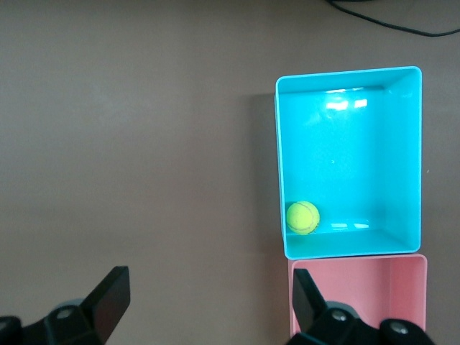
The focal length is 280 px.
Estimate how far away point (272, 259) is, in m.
0.600
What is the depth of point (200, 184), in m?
0.587
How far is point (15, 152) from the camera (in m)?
0.592
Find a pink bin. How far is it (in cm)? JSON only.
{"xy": [382, 287], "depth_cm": 59.7}
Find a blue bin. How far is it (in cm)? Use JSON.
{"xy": [348, 126], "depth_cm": 56.3}
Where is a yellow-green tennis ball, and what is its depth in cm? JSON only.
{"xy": [302, 215], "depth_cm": 52.9}
